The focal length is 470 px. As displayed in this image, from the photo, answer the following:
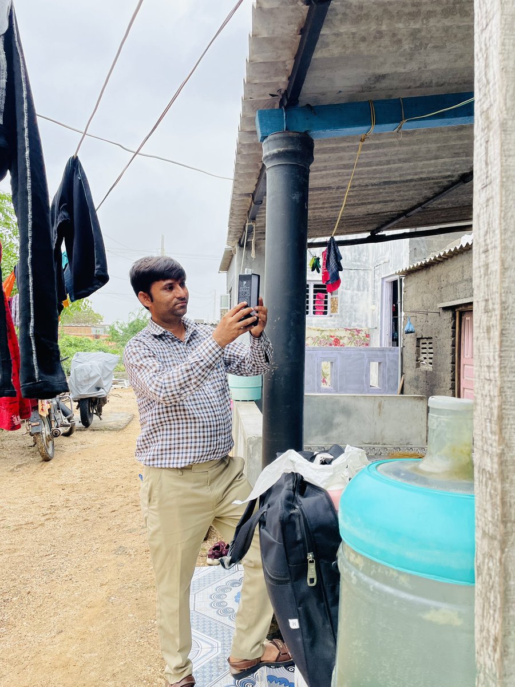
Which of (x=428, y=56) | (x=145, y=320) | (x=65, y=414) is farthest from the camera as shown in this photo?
(x=145, y=320)

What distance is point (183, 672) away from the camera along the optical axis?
223cm

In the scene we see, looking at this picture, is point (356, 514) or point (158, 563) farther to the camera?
point (158, 563)

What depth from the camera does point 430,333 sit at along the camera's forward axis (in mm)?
9289

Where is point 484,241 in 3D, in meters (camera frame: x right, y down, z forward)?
(0.39, -0.18, 0.81)

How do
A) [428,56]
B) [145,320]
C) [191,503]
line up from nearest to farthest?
[191,503] < [428,56] < [145,320]

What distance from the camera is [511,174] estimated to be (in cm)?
76

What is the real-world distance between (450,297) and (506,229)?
27.1ft

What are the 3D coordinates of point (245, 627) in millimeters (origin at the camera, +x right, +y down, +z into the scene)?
(-57, 1385, 2293)

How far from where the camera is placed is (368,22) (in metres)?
2.51

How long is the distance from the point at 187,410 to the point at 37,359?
0.74 m

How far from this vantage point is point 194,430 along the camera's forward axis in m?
2.23

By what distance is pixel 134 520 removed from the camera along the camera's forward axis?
16.8ft

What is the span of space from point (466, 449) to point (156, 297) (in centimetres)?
167

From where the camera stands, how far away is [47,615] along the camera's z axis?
3.23 metres

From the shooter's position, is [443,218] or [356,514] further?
[443,218]

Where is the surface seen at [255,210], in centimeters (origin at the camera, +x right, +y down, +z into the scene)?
(-2, -156, 553)

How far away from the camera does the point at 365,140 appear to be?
3.87m

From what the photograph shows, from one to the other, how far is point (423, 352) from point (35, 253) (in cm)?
910

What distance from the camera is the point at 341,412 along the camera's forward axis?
8.09 meters

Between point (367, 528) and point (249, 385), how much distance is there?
4.15 meters

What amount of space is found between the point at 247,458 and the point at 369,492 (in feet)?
7.91
